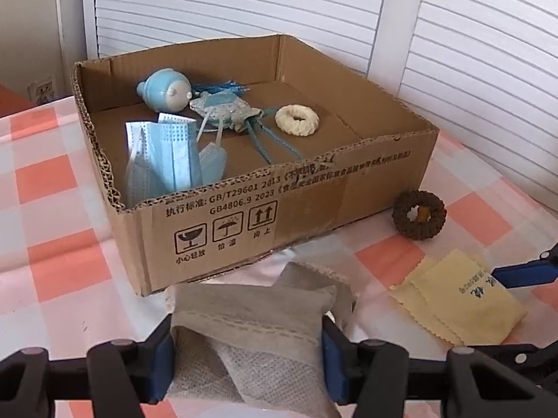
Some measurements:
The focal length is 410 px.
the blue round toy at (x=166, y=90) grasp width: 46 mm.
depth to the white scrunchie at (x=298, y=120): 398 mm.
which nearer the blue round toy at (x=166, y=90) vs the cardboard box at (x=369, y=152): The cardboard box.
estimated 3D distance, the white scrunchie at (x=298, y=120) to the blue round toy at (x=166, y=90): 133 mm.
